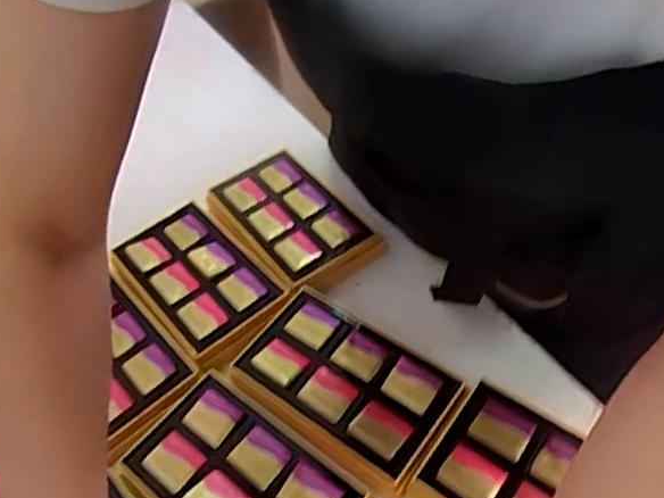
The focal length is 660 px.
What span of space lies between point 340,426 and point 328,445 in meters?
0.02

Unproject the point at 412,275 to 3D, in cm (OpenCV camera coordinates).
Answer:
(7.4, 2.5, 63.0)

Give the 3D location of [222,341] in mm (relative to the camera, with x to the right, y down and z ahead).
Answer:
(-95, 79, 568)

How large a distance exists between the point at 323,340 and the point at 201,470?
0.15 m

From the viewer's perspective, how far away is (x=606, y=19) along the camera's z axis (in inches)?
9.32

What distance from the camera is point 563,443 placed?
48.9cm

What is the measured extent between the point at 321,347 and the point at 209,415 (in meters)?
0.11

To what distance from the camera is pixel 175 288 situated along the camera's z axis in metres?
0.61

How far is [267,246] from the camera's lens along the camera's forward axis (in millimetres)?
636

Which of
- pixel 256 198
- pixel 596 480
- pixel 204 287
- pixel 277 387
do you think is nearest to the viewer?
pixel 596 480

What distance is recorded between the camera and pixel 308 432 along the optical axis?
51.0cm

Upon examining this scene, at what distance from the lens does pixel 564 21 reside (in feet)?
0.79

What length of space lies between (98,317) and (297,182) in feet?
1.20

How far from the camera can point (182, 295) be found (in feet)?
2.02

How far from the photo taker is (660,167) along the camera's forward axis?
22.78 inches

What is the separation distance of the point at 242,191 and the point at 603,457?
458mm

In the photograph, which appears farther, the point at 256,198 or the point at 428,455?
the point at 256,198

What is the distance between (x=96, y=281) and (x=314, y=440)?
225 millimetres

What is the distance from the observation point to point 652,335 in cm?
59.4

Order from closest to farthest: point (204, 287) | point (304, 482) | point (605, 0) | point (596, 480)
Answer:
point (605, 0), point (596, 480), point (304, 482), point (204, 287)

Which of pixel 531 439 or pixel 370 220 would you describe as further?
pixel 370 220

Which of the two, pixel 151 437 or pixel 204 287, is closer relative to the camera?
pixel 151 437

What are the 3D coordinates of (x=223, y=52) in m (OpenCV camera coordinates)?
(-0.128, -0.230, 0.764)
